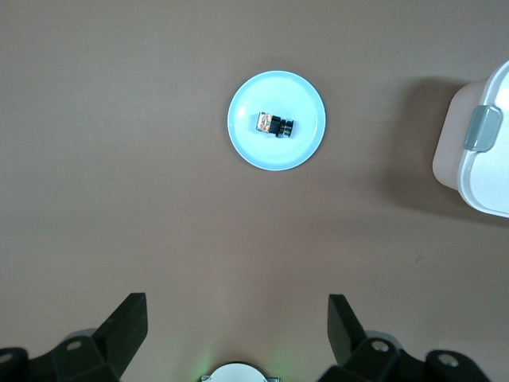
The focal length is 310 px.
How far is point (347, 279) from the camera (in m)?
0.661
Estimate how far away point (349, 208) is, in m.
0.630
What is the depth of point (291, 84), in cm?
57.8
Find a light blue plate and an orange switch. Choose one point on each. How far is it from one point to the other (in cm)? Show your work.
Light blue plate: at (247, 147), depth ≈ 60.7 cm
Orange switch: at (275, 123), depth ≈ 57.4 cm
Offset in the image plane ≈ 6.6 cm
Depth offset = 60.7 - 57.4 = 3.3 cm
Total distance = sqrt(offset in the image plane^2 + depth offset^2) = sqrt(6.6^2 + 3.3^2) = 7.4 cm
